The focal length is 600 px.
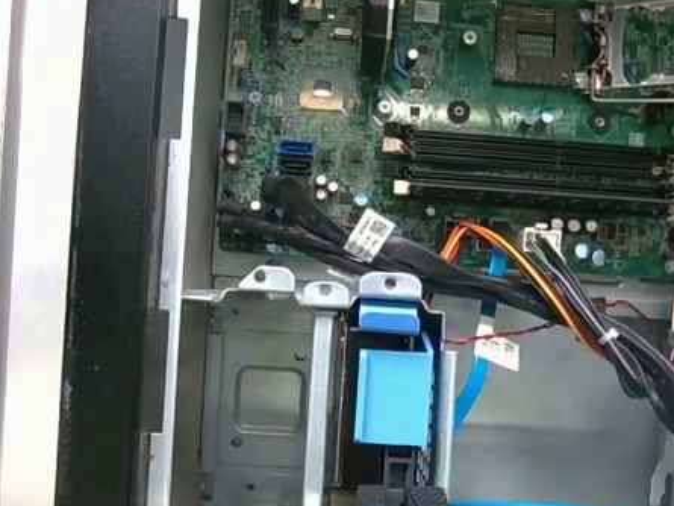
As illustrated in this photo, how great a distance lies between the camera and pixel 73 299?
150 mm

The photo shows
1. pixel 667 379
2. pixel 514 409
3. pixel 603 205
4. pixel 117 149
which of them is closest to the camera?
pixel 117 149

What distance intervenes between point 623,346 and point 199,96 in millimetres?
210

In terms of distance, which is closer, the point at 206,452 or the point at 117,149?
the point at 117,149

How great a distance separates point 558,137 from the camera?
0.312 meters

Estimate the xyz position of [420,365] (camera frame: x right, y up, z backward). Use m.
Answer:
(0.023, -0.032, -0.166)

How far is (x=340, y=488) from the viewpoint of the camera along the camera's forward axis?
6.66 inches

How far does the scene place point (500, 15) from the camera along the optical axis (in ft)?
1.036

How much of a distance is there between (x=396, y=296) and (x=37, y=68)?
0.270 meters

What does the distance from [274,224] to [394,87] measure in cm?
10.4

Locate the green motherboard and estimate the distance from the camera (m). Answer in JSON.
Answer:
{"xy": [514, 79], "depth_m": 0.312}

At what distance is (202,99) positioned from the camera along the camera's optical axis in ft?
0.872

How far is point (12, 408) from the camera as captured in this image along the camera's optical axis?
32.2 centimetres

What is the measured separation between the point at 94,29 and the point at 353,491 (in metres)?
0.141

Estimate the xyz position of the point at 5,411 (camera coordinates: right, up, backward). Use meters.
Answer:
(-0.178, -0.085, -0.322)

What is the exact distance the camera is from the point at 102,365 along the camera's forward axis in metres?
0.149

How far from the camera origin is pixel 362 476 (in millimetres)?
169

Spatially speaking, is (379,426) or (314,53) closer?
(379,426)
